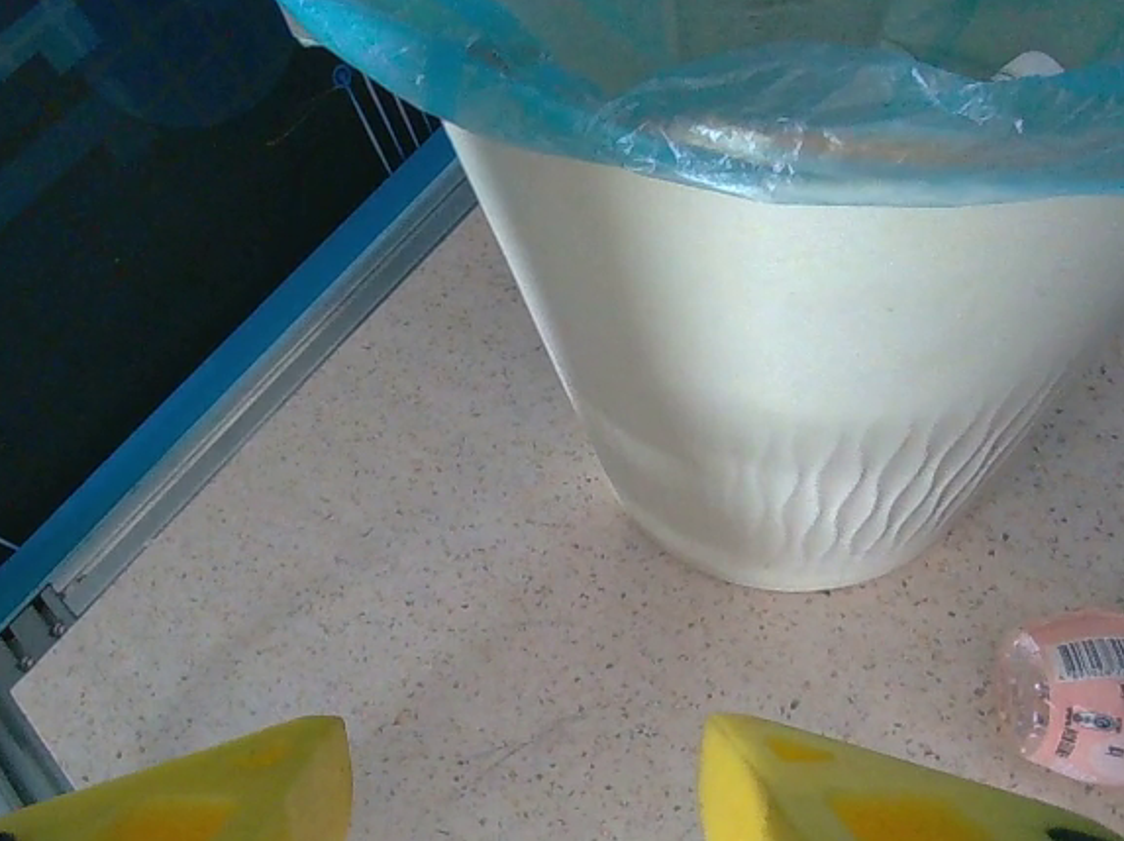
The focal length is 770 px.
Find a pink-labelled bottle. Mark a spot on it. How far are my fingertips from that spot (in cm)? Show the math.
Where the fingertips would meet: pixel (522, 753), depth: about 9.3 cm
Pink-labelled bottle: pixel (1064, 667), depth: about 30.7 cm
Forward = object depth - fingertip depth = 30.7 - 9.3 = 21.4 cm
Right of the fingertips: about 22.2 cm
Down from the fingertips: about 4.6 cm
Straight-line distance = sqrt(forward^2 + right^2 + down^2) = sqrt(21.4^2 + 22.2^2 + 4.6^2) = 31.2 cm
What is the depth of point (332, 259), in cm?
65.6
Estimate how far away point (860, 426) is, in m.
0.238
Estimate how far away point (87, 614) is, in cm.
51.9
